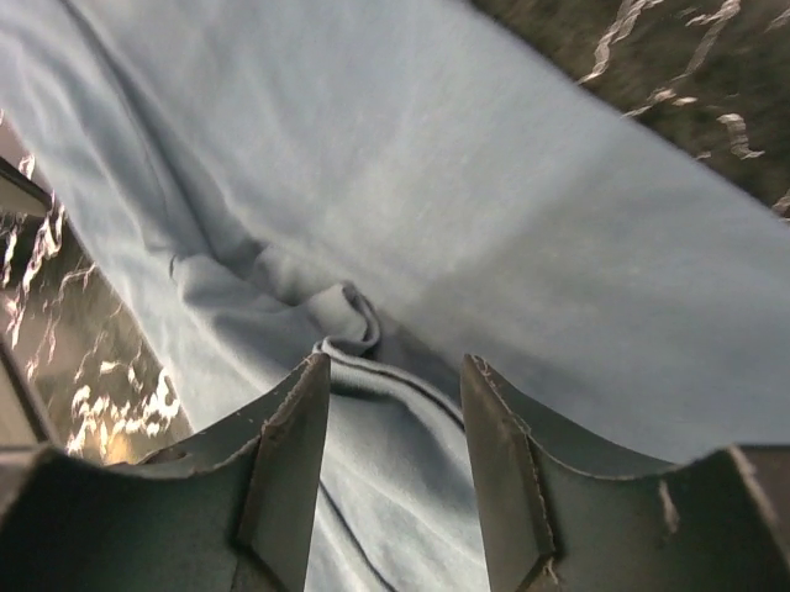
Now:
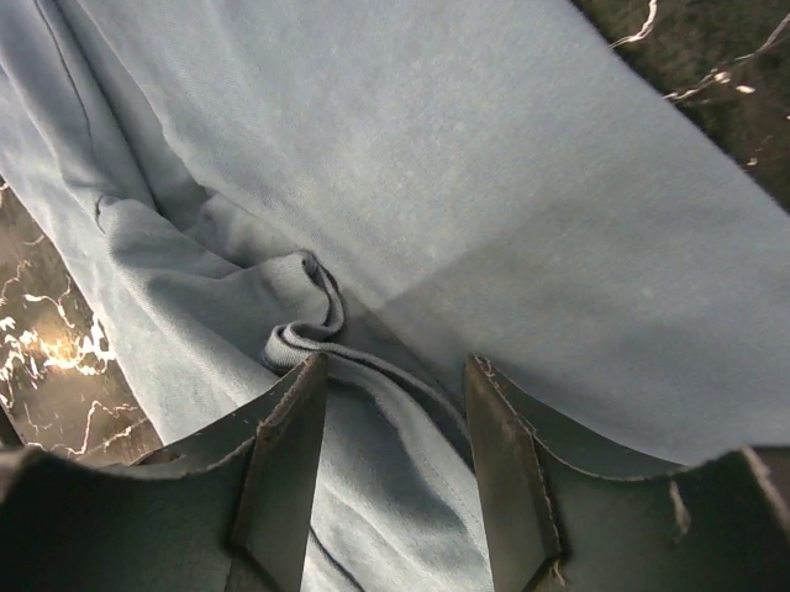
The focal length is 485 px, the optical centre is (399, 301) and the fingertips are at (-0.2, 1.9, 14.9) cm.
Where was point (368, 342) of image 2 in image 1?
[400, 354]
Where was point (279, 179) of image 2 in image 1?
[321, 226]
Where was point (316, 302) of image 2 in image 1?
[356, 326]
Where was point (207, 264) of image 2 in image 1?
[262, 304]
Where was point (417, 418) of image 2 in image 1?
[444, 420]
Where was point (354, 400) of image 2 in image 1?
[390, 406]
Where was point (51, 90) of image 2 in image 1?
[136, 179]
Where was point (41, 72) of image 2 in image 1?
[129, 167]
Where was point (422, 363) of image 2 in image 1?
[450, 368]
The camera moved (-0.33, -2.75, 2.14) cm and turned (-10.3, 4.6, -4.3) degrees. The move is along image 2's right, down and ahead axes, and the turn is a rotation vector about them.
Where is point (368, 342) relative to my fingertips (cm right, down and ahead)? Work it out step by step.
Match in image 1: (400, 354)
Lens distortion: small
Without the rotation = (400, 354) rotated by (10.3, -4.6, 4.3) degrees = (360, 265)
Shift in y = 265 - 342 = -77 px
Pixels from centre = 265 - 301 = -36 px
Depth = (focal length * move down - pixels from centre * move ahead) / shift = (485 * (-2.75) - (-36) * 2.14) / (-77) = (-1333.75 - (-77.04)) / (-77) = -1256.71 / (-77) = 16.3 cm
Right of the camera = (x - centre x) * depth / focal length = (368 - 399) * 16.3 / 485 = -1.0 cm
Down from the camera = (y - centre y) * depth / focal length = (342 - 301) * 16.3 / 485 = 1.4 cm
Offset = (right, down, depth) - fingertips = (-1.0, 1.4, 16.3) - (-0.2, 1.9, 14.9) = (-0.8, -0.5, 1.4) cm
Between the fingers? maybe
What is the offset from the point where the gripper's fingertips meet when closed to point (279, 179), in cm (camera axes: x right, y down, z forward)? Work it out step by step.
Match in image 1: (321, 226)
Lens distortion: small
Without the rotation = (321, 226) rotated by (10.3, -4.6, 4.3) degrees = (285, 123)
Shift in y = 123 - 179 = -56 px
Pixels from centre = 123 - 301 = -178 px
Depth = (focal length * move down - pixels from centre * move ahead) / shift = (485 * (-2.75) - (-178) * 2.14) / (-56) = (-1333.75 - (-380.92)) / (-56) = -952.83 / (-56) = 17.0 cm
Right of the camera = (x - centre x) * depth / focal length = (279 - 399) * 17.0 / 485 = -4.2 cm
Down from the camera = (y - centre y) * depth / focal length = (179 - 301) * 17.0 / 485 = -4.3 cm
Offset = (right, down, depth) - fingertips = (-4.2, -4.3, 17.0) - (-0.2, 1.9, 14.9) = (-4.0, -6.2, 2.1) cm
Between the fingers? no
